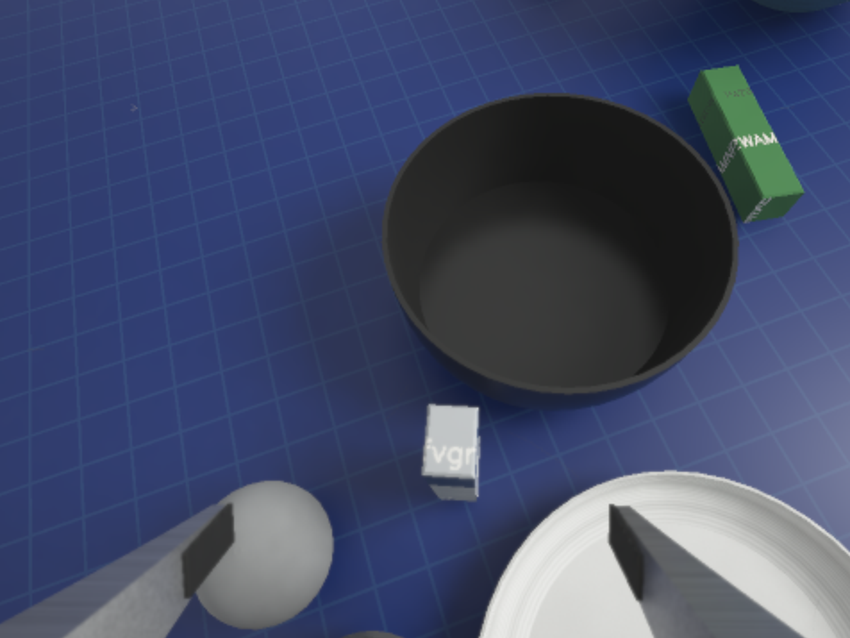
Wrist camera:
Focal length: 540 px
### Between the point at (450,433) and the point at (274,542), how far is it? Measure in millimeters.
approximately 64 millimetres

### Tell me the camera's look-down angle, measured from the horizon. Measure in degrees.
approximately 66°

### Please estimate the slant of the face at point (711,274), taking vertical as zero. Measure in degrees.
approximately 4°

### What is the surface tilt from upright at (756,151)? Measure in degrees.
approximately 90°

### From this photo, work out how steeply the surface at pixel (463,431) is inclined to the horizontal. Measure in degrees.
approximately 0°

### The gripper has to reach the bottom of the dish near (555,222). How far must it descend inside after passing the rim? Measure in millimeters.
approximately 45 millimetres

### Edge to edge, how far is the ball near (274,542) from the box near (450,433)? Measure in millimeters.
approximately 36 millimetres

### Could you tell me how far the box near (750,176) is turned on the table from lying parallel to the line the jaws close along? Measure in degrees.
approximately 81°

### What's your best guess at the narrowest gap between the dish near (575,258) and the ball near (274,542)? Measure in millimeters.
approximately 61 millimetres

